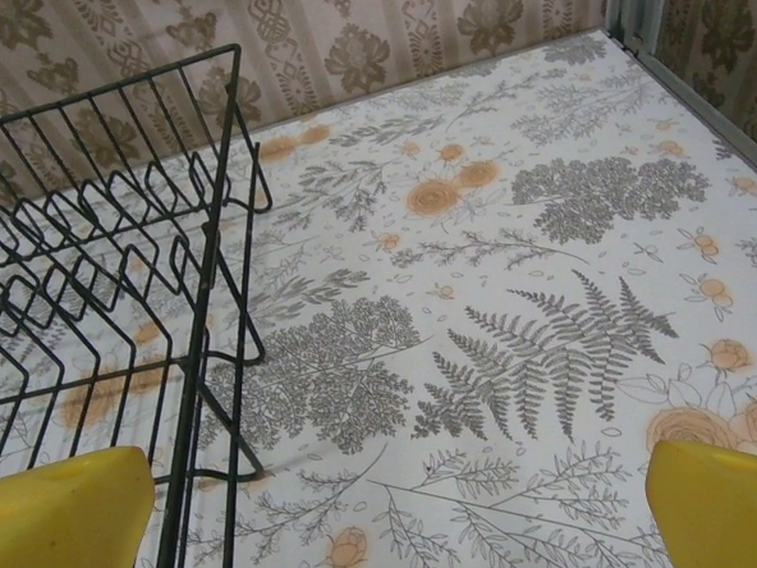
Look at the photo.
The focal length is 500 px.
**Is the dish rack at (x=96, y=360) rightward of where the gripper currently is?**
Nope

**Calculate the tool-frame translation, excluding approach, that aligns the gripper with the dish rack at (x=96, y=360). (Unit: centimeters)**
left by 21.4, down by 13.3

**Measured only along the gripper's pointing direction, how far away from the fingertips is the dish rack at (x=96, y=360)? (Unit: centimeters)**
23.1

